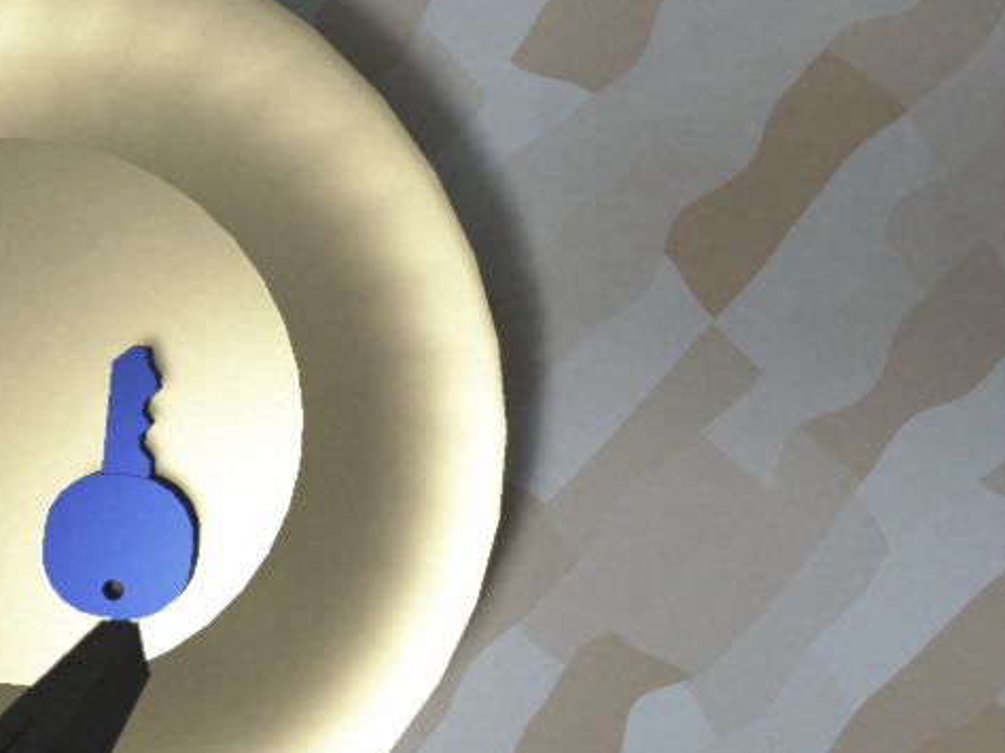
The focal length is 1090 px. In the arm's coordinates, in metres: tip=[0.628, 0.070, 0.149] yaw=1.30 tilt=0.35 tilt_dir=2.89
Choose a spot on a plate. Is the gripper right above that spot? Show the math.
Plate: at (261, 334)
Where the gripper would land: (634, 448)
Gap right in the image ~ -0.068 m
Gap up in the image ~ 0.020 m
Image right, in the arm's axes = (cos(yaw), sin(yaw)) = (cos(1.30), sin(1.30)) = (0.267, 0.964)
Image up, in the arm's axes = (-sin(yaw), cos(yaw)) = (-0.964, 0.267)
Move = gap right * image right + gap up * image up = -0.068 * (0.267, 0.964) + 0.020 * (-0.964, 0.267) = (-0.037, -0.060) m
Target = tip + move = (0.628, 0.070) + (-0.037, -0.060) = (0.591, 0.010) m
Length of the move = sqrt((-0.037)**2 + (-0.060)**2) = 0.070 m
Lined up (within 0.02 m)? 0.070 >= 0.02, so no
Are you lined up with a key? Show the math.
Key: at (124, 514)
Where the gripper would land: (634, 448)
Gap right in the image ~ -0.091 m
Gap up in the image ~ -0.014 m
Image right, in the arm's axes = (cos(yaw), sin(yaw)) = (cos(1.30), sin(1.30)) = (0.267, 0.964)
Image up, in the arm's axes = (-sin(yaw), cos(yaw)) = (-0.964, 0.267)
Move = gap right * image right + gap up * image up = -0.091 * (0.267, 0.964) + (-0.014) * (-0.964, 0.267) = (-0.011, -0.091) m
Target = tip + move = (0.628, 0.070) + (-0.011, -0.091) = (0.617, -0.021) m
Length of the move = sqrt((-0.011)**2 + (-0.091)**2) = 0.092 m
Lined up (within 0.02 m)? 0.092 >= 0.02, so no
